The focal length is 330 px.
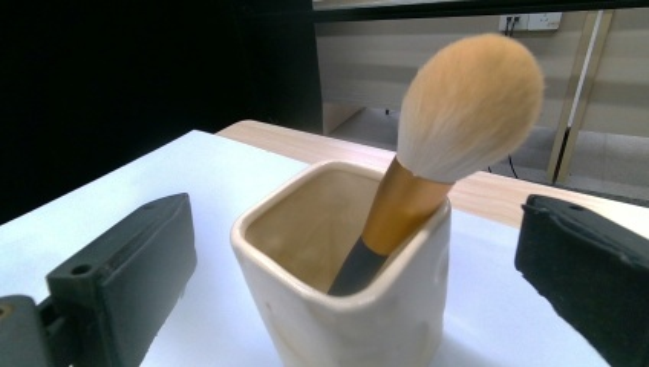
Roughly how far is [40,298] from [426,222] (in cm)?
33.9

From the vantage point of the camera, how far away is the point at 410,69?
139.5 centimetres

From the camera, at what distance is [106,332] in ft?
0.187

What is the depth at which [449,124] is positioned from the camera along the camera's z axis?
0.349 feet

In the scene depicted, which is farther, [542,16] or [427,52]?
[427,52]

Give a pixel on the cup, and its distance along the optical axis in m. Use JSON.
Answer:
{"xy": [345, 305], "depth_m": 0.110}

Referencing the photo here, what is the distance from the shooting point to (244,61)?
40.58 inches

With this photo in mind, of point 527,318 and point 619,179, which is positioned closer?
point 527,318

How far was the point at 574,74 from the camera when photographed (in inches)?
42.38

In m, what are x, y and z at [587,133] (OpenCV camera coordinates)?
(1.047, -0.195, 1.314)

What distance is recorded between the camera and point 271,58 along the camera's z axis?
110.1 centimetres

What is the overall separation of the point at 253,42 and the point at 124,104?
0.439 metres

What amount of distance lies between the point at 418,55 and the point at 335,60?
416 millimetres

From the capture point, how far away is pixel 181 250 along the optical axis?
0.261ft

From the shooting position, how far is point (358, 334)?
118mm

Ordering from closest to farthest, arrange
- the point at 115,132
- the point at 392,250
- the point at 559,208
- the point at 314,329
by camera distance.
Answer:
the point at 559,208 → the point at 314,329 → the point at 392,250 → the point at 115,132

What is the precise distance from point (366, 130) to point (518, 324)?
5.793 feet

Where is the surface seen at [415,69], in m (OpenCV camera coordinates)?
(0.382, -0.473, 1.384)
